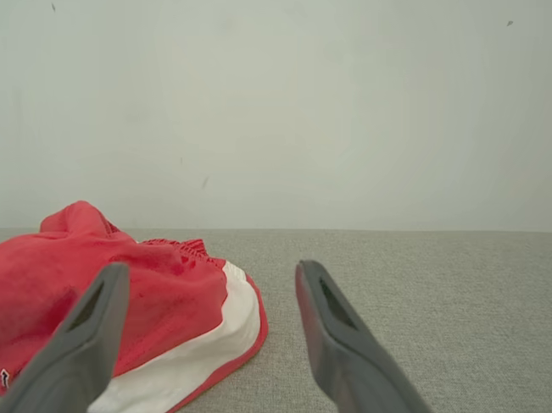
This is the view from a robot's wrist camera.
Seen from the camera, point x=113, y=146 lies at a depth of 620 mm.
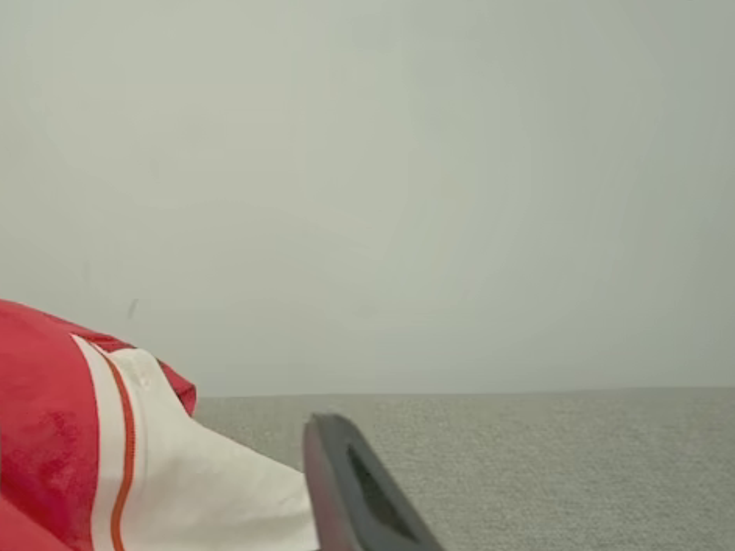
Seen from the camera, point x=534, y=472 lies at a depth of 369 mm.
